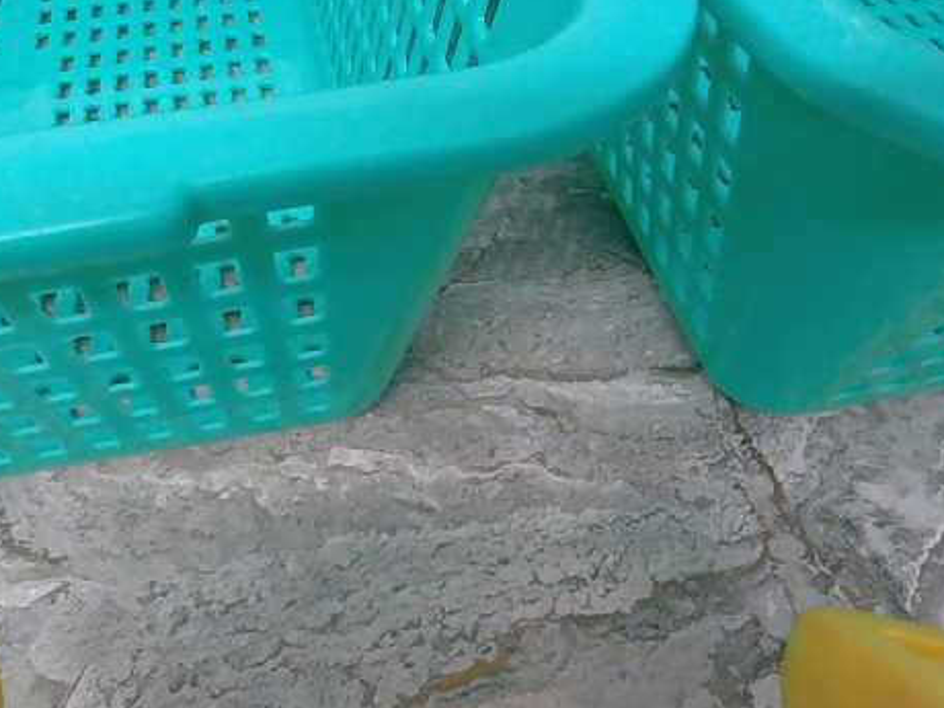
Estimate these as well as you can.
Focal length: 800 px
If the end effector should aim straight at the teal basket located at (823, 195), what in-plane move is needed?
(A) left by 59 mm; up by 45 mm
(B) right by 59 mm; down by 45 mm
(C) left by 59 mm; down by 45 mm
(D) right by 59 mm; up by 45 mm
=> (D)
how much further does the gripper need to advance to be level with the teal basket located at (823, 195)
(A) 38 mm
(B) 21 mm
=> (A)
